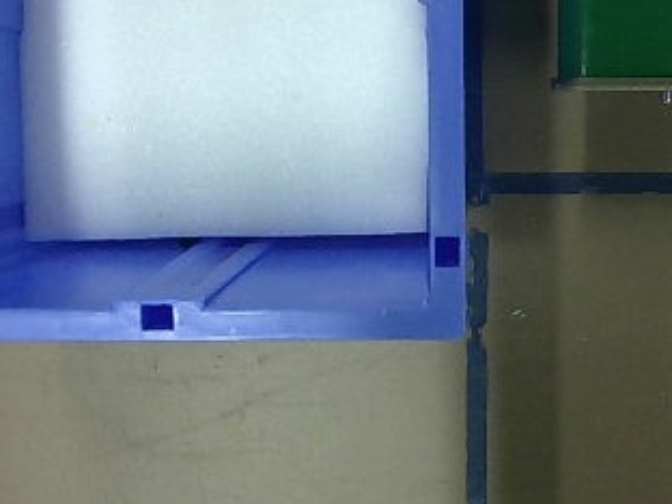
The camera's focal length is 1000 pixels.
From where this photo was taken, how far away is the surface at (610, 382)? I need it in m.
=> 0.462
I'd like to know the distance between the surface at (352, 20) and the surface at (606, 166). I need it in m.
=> 0.134
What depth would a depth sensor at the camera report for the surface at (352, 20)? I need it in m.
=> 0.416
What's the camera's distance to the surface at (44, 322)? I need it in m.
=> 0.342
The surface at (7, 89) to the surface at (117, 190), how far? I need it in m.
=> 0.059
